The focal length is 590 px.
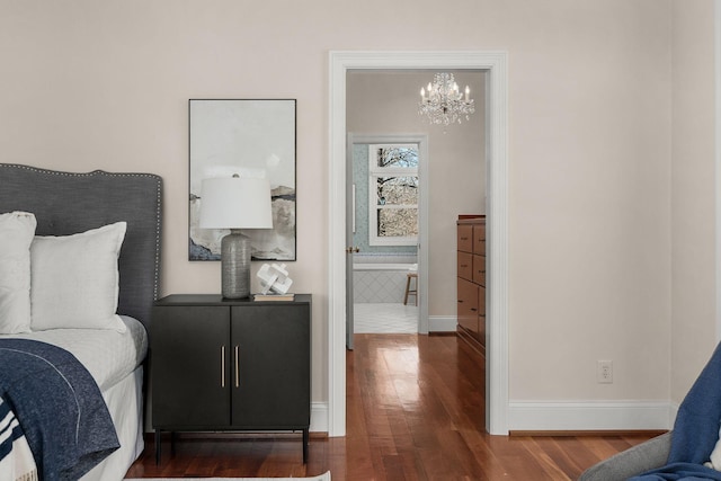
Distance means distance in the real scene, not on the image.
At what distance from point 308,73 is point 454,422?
2.16 meters

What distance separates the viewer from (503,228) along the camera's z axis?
3.24m

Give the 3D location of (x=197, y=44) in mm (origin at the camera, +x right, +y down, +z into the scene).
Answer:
(-889, -1070, 3221)

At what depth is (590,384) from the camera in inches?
129

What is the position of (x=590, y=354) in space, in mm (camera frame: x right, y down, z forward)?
(1279, 631, 3273)

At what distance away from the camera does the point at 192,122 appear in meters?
3.20

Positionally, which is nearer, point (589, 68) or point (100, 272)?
point (100, 272)

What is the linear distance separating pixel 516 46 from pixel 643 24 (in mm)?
714

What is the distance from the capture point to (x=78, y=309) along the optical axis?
267cm

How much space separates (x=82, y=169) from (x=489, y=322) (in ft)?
7.81

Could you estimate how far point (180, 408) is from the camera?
2.84 meters

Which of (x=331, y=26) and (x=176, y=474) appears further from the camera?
(x=331, y=26)

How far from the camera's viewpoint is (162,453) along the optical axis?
9.84ft

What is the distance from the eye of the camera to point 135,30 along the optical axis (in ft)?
10.5

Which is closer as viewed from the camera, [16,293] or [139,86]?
[16,293]

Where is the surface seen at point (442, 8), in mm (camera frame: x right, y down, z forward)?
(450, -1279, 3252)

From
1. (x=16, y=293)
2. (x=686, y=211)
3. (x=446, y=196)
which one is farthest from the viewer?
(x=446, y=196)

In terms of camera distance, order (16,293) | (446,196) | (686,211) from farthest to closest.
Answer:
1. (446,196)
2. (686,211)
3. (16,293)

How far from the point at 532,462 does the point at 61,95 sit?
3.10 meters

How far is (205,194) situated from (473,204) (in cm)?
415

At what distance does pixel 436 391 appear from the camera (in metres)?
4.15

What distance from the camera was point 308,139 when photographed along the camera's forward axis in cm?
325

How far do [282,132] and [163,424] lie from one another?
161 cm
